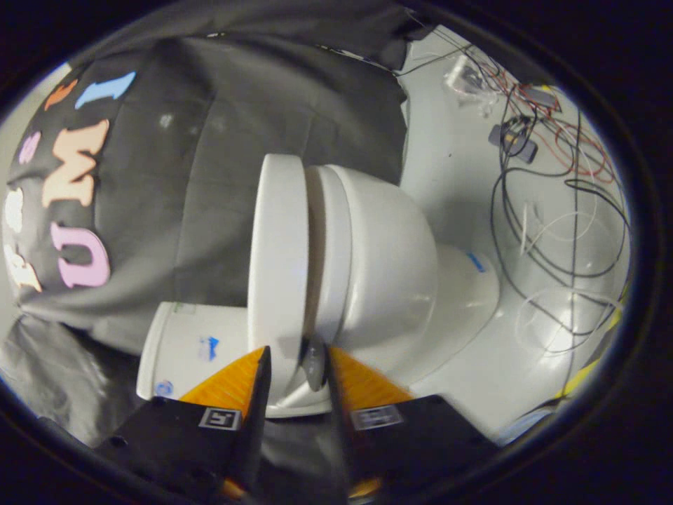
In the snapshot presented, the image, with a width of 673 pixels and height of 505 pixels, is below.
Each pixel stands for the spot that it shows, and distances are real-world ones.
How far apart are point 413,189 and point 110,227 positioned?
1.04 metres

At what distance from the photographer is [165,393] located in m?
0.27

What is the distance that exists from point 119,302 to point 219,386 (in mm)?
906

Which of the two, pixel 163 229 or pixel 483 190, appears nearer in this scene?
pixel 483 190

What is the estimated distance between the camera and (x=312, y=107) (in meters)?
0.62

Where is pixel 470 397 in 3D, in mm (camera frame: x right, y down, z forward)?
(276, 309, 297)

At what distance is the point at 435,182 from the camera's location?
620mm

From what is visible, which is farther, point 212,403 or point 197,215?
point 197,215

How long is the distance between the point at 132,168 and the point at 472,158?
3.257 feet

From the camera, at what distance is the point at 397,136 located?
0.75 meters

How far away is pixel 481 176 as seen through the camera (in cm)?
45.8

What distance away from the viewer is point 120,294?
1.823ft

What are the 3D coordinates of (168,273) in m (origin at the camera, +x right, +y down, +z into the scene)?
(-0.564, 0.079, 0.625)

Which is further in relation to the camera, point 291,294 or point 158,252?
point 158,252

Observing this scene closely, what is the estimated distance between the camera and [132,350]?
59.9cm

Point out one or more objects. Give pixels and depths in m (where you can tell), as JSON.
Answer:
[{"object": "tank", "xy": [192, 347], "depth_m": 0.398}, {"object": "seat", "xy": [332, 245]}, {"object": "toilet lid", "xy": [277, 259]}, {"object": "floor", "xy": [451, 168], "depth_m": 0.557}, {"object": "bowl", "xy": [392, 280]}, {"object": "booth wall", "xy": [241, 140], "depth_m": 0.591}]

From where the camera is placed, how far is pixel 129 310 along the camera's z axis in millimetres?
581

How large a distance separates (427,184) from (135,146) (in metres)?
0.94
